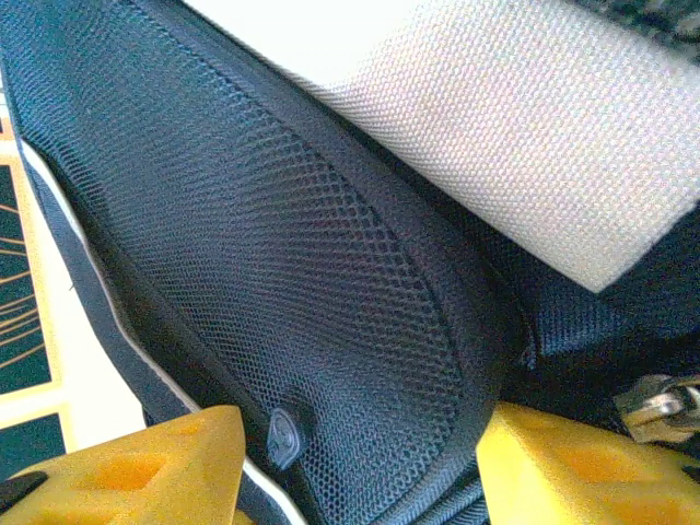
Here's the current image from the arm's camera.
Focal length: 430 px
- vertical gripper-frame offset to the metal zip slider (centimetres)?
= up by 1.8
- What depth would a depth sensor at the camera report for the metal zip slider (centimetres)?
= 7.3
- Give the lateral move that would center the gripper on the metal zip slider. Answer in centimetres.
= right by 5.1
